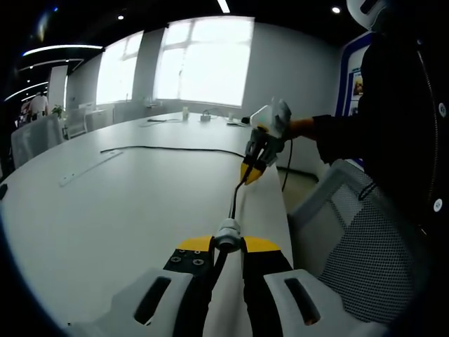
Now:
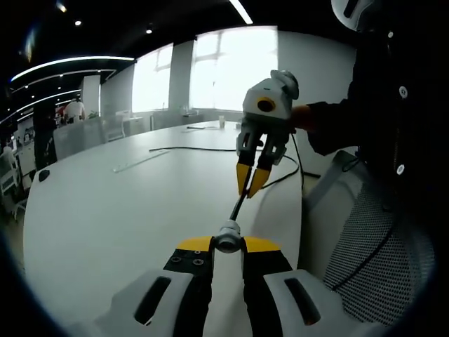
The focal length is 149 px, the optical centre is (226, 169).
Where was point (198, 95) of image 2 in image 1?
[163, 86]
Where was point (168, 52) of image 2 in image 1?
[137, 40]
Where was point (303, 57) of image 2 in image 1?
[278, 50]
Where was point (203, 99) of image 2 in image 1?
[167, 89]
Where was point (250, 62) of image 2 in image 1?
[221, 52]
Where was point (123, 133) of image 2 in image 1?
[85, 128]
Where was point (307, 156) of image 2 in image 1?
hidden
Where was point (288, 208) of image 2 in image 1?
[274, 233]
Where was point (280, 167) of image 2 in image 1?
hidden
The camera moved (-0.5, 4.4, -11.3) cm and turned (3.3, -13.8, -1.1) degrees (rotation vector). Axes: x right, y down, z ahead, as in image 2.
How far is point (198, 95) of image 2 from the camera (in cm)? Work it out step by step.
Match in image 1: (163, 86)
Lens distortion: too large to triangulate
Estimated depth ≈ 285.1 cm
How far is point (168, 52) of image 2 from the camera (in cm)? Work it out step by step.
Match in image 1: (137, 40)
Lens distortion: too large to triangulate
Estimated depth ≈ 267.2 cm
